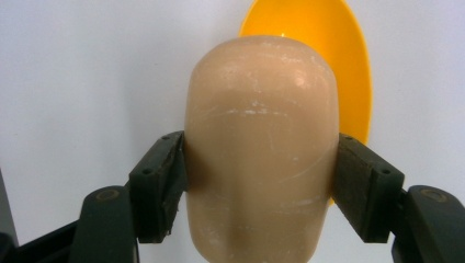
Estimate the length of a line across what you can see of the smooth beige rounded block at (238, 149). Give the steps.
Physical size ≈ 5.3 cm
Edges: (184, 149), (336, 149)
Apparent size = 336 − 184 = 152 px
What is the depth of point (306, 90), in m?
0.072
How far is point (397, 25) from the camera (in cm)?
18.0
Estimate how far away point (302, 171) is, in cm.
7.8
